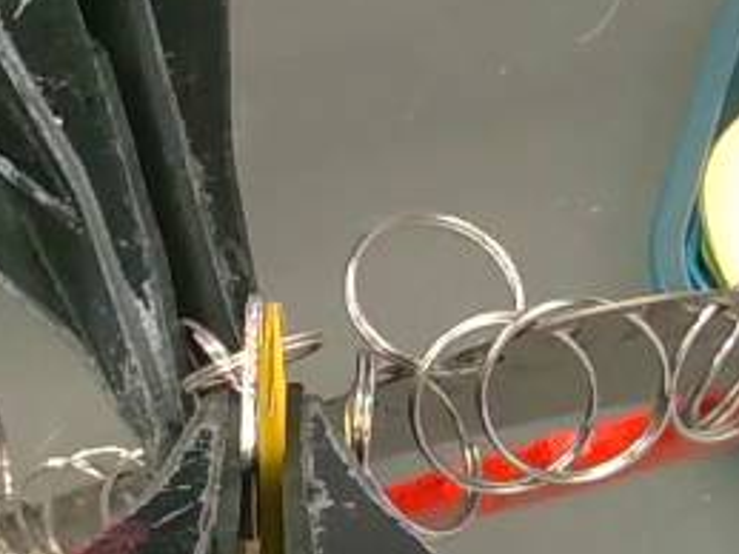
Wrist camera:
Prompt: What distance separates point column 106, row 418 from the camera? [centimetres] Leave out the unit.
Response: 50

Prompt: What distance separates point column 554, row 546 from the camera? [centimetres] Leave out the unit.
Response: 50

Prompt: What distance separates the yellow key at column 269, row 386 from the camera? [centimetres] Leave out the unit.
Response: 13

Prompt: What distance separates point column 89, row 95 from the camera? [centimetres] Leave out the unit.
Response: 15

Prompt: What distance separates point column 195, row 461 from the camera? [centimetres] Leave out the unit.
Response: 12

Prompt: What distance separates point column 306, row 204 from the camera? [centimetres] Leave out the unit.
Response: 58

